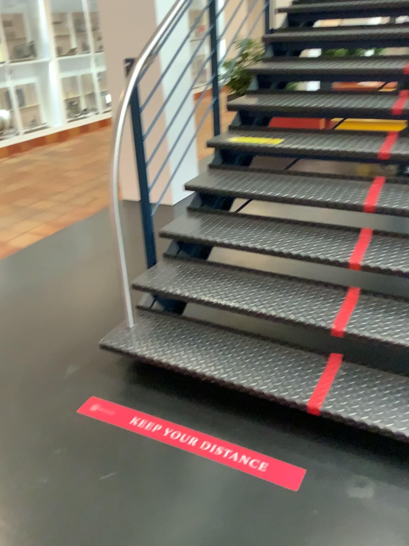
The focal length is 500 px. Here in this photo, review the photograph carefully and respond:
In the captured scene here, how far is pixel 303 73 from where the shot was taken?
125 inches

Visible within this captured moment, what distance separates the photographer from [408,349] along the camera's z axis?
2.07 m

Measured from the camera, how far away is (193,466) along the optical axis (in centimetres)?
186

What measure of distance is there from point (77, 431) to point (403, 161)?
2.05 metres

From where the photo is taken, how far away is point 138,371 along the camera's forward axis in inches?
94.3

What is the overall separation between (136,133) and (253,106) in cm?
116

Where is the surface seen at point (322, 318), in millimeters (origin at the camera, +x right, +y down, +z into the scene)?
(491, 191, 2106)

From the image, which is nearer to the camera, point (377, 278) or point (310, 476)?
point (310, 476)

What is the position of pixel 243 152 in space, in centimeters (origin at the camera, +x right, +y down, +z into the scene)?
(23, -70, 290)

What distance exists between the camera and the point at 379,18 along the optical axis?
10.8 feet

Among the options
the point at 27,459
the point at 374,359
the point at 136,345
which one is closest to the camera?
the point at 27,459

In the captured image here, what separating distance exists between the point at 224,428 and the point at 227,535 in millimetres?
457

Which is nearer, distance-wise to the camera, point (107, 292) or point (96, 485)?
point (96, 485)

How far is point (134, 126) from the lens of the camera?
216 cm

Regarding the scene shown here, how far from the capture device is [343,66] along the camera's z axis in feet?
10.2

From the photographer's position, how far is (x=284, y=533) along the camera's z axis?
5.31 feet

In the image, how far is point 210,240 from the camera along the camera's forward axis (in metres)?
2.59

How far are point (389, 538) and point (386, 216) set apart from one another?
54.7 inches

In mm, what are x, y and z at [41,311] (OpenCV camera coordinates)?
(-944, 224, 2923)

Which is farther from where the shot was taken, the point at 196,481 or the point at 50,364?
the point at 50,364

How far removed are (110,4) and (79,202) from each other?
1.72 m

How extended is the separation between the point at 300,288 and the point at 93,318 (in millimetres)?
1190

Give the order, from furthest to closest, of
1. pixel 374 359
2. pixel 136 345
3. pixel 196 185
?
1. pixel 196 185
2. pixel 136 345
3. pixel 374 359
